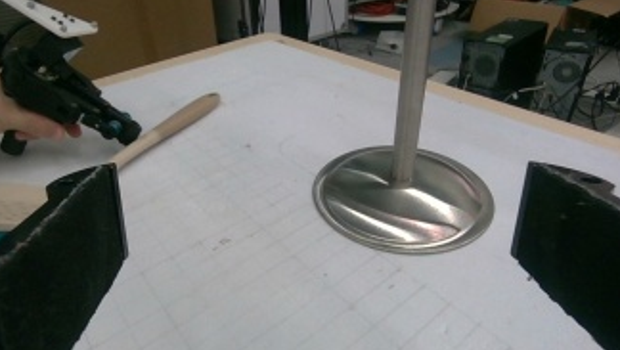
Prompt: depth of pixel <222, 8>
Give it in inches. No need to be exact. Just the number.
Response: 99

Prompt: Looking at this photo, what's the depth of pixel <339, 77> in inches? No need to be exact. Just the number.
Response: 23

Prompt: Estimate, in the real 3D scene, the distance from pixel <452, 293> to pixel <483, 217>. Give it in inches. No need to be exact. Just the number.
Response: 3

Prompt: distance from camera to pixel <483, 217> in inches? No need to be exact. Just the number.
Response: 13

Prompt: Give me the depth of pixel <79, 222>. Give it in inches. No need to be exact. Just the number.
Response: 3

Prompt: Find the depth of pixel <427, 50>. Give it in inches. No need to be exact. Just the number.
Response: 11

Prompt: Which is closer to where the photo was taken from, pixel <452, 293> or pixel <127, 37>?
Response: pixel <452, 293>

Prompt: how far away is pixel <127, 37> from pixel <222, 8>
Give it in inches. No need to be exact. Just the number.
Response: 31

